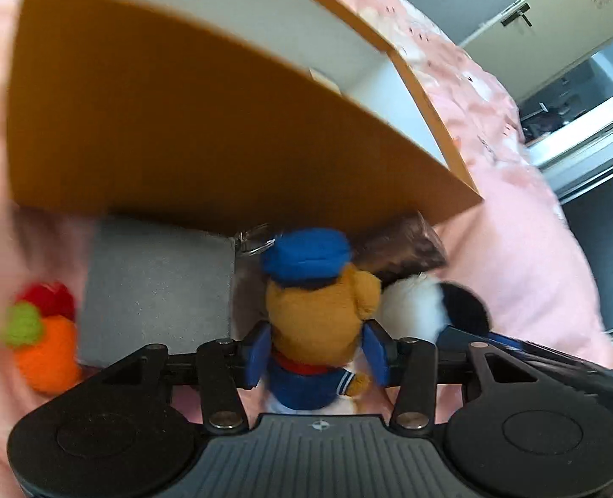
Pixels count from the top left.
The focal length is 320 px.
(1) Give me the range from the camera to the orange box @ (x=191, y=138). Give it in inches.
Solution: 4 inches
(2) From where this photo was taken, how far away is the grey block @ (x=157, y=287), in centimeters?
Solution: 13 centimeters
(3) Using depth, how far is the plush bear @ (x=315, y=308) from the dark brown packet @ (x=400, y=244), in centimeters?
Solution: 10 centimeters
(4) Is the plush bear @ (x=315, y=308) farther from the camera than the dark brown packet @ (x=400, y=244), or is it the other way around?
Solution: the dark brown packet
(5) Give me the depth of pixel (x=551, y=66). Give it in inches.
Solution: 60 inches
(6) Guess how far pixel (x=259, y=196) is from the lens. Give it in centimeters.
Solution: 16 centimeters
